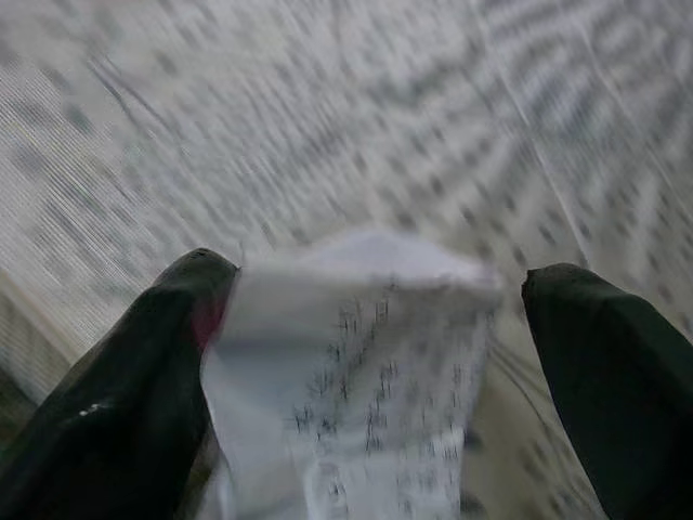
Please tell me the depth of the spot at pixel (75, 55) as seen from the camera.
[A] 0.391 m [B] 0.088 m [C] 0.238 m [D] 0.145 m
D
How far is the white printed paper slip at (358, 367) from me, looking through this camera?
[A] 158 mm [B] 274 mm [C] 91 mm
C
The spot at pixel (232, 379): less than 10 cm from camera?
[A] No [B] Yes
B
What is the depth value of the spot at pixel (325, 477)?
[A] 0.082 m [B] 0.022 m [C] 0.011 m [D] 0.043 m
A
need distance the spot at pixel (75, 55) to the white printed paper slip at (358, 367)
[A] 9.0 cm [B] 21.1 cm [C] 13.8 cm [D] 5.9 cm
C
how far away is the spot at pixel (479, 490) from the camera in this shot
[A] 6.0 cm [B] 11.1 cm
B
